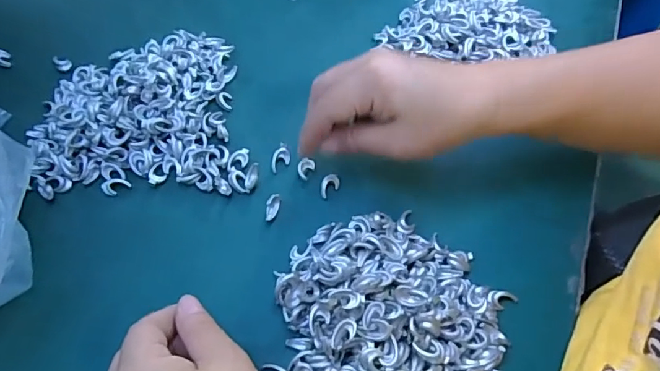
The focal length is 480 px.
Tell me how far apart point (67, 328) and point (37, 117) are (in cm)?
16.8

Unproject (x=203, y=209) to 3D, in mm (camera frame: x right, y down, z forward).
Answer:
(-89, 17, 339)

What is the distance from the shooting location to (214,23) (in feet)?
1.39

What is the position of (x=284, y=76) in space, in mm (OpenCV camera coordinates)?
(-38, -92, 405)

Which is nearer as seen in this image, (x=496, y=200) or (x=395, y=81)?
(x=395, y=81)

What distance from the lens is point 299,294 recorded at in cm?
28.9

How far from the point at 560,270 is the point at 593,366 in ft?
0.35

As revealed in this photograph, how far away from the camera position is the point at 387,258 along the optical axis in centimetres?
29.6

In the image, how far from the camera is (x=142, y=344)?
23.8 centimetres

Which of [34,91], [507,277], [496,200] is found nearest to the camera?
[507,277]

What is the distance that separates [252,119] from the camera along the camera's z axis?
376 millimetres

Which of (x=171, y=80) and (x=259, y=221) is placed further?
(x=171, y=80)

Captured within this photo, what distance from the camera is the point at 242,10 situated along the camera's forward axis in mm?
434

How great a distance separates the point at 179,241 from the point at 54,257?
8.2cm

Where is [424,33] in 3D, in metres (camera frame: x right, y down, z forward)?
(0.075, -0.121, 0.383)

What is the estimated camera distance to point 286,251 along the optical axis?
1.053 feet

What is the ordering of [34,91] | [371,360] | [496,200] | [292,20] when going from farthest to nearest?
[292,20] > [34,91] > [496,200] > [371,360]

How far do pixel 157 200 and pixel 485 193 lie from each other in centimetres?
23.8

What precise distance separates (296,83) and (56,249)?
8.46 inches

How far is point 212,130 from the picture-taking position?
1.204 ft

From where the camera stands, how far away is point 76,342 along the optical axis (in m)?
0.30

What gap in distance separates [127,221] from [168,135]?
0.229 feet

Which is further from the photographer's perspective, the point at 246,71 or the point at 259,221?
the point at 246,71
